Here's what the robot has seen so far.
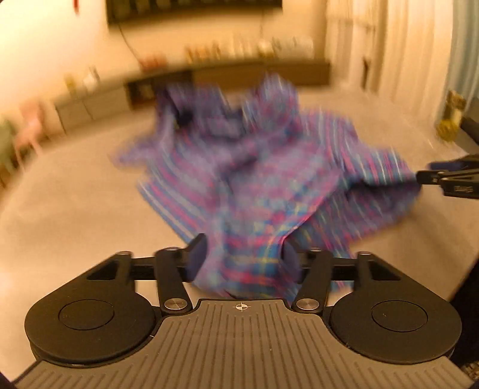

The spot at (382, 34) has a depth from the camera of 4.6 ft.
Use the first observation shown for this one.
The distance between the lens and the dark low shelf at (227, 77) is 5.2 ft.
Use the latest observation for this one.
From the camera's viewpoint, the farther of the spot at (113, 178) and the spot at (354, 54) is the spot at (354, 54).
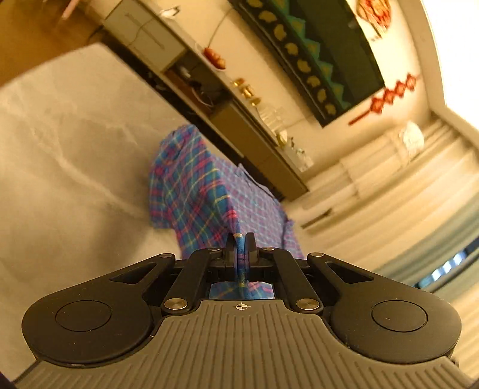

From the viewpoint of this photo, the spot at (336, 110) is 6.4 ft away.
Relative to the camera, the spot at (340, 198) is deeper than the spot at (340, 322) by 7.3 ft.
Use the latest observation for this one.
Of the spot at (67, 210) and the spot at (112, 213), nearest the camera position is the spot at (67, 210).
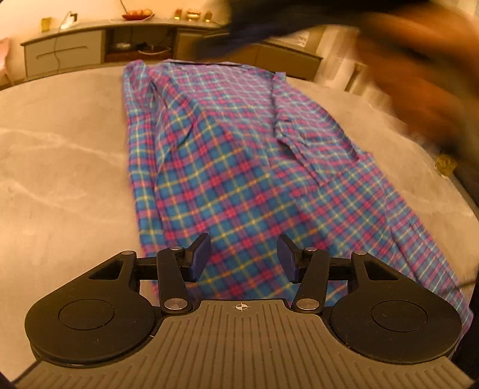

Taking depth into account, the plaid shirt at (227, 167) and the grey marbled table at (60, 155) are 0.6 ft apart.
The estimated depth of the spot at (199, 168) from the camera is 0.6 ft.
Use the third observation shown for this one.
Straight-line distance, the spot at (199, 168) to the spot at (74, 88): 1.0 ft.
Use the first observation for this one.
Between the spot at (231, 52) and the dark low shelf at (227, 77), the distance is 1.0 ft.
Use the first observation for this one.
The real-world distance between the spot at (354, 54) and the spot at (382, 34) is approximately 1.3 ft.
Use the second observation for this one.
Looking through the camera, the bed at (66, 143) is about 0.7 ft away.
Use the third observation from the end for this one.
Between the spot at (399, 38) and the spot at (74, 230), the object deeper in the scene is the spot at (399, 38).
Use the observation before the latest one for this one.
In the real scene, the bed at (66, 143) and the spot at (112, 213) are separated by 0.4 ft, point to point.
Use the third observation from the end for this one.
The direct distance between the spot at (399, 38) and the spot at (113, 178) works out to 7.4 ft.
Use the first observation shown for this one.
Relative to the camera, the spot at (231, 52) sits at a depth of 5.4 ft.
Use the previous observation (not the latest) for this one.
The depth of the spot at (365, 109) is 6.7 ft.
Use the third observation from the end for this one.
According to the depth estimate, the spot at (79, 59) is 4.1 ft from the camera.
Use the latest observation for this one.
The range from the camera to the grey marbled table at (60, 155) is 0.5 ft.
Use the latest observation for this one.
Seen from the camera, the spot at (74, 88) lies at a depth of 0.8 ft.
